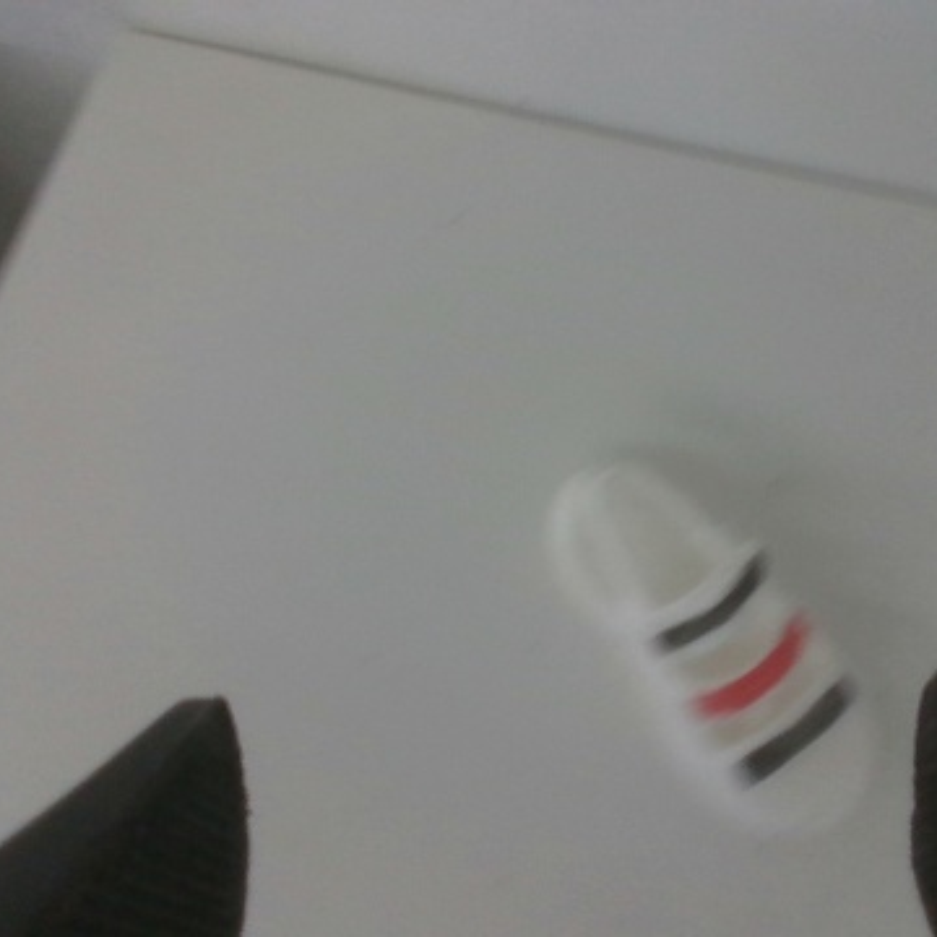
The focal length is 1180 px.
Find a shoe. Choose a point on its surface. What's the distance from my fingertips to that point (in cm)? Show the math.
Where the fingertips would meet: pixel (590, 776), depth ≈ 11.9 cm
Shoe: pixel (722, 646), depth ≈ 33.5 cm
Ahead = object depth - fingertip depth = 33.5 - 11.9 = 21.6 cm
Right of the fingertips ≈ 4.5 cm
Down from the fingertips ≈ 1.9 cm
Straight-line distance = √(ahead² + right² + down²) = √(21.6² + 4.5² + 1.9²) = 22.1 cm
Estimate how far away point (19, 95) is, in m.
0.522
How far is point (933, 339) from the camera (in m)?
0.413
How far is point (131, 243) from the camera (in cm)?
43.1
